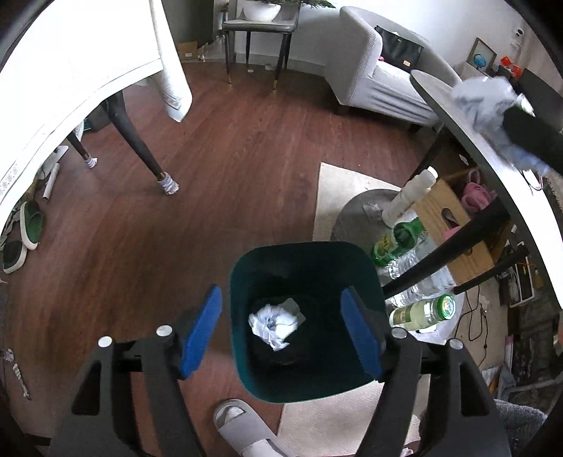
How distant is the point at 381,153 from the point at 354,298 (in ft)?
3.346

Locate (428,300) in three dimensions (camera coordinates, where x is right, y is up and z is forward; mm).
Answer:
(275, -125, 317)

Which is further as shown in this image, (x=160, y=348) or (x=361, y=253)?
(x=361, y=253)

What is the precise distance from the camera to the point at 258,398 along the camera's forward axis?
7.98 inches

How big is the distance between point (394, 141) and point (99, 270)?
1.437 meters

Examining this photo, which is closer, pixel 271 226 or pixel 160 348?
pixel 160 348

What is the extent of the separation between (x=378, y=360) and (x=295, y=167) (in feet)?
2.536

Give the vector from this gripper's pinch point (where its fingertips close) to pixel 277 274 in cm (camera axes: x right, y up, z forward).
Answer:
(-0.5, -4.7, 28.7)

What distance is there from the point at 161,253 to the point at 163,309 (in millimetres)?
166

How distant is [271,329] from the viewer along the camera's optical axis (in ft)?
1.526

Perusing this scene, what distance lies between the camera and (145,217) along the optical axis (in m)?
0.609

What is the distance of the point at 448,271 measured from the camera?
0.288m

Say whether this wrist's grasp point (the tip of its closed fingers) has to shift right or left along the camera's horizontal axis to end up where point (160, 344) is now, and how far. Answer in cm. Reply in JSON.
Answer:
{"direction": "left", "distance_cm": 4.4}

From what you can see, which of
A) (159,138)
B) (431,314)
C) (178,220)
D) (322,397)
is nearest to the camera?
(322,397)

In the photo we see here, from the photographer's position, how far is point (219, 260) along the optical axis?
1.903 ft

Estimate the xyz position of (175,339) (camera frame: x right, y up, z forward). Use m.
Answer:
(-0.041, -0.042, 0.070)

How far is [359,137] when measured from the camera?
0.945m

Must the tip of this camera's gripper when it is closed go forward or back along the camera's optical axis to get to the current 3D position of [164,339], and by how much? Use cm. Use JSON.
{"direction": "back", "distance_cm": 6.3}

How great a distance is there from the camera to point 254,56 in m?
1.254

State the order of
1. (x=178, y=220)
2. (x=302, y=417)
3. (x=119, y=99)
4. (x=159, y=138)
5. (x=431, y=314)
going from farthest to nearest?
(x=159, y=138) > (x=178, y=220) > (x=302, y=417) > (x=119, y=99) > (x=431, y=314)

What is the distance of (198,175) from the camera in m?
0.712

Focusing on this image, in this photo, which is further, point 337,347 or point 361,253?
point 337,347

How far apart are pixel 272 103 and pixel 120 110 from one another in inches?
33.18

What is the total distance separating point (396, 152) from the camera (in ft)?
3.093

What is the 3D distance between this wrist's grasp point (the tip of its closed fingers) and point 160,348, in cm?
8.1

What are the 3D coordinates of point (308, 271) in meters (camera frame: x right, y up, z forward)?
(0.056, -0.076, 0.418)

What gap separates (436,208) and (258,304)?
427 millimetres
